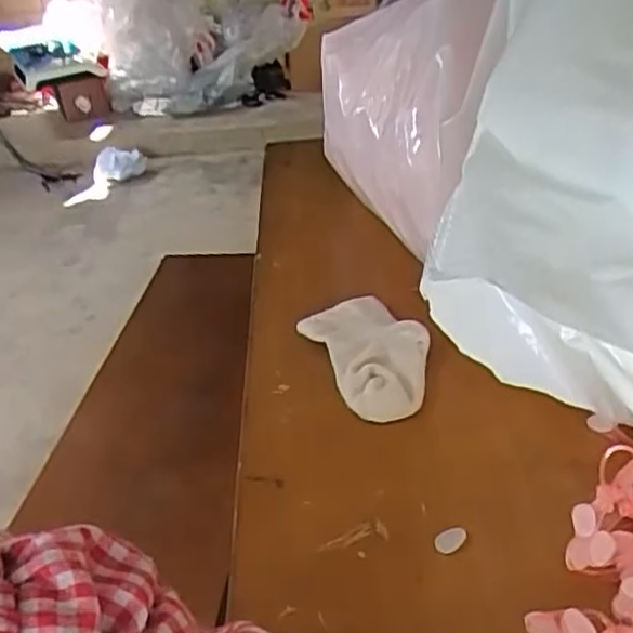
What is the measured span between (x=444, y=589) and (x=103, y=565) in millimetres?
160

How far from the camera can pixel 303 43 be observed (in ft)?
8.357

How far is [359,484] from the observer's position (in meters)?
0.394

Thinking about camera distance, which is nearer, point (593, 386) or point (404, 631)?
point (404, 631)

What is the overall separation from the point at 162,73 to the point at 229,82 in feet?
0.876

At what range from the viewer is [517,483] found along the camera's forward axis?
1.255 feet

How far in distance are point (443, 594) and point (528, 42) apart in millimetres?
265

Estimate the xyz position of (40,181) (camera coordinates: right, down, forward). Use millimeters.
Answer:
(-916, -449, 2424)

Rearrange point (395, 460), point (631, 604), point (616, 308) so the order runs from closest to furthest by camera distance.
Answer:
1. point (616, 308)
2. point (631, 604)
3. point (395, 460)

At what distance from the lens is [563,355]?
0.373 meters

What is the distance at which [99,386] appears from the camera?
0.910 m

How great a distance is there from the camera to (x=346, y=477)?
0.398 meters

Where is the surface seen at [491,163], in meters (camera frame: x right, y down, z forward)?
(0.074, -0.065, 0.303)

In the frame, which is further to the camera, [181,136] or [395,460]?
[181,136]

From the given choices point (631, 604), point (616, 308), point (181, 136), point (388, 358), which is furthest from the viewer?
point (181, 136)

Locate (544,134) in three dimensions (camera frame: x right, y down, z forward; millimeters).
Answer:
(96, -77, 302)

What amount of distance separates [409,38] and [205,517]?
1.669 ft

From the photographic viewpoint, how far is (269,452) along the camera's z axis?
423mm

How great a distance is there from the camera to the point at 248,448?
16.76 inches

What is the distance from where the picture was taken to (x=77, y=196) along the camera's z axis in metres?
2.326

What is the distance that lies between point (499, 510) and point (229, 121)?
2.335 meters

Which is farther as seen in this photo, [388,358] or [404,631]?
[388,358]

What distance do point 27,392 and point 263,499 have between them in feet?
4.841
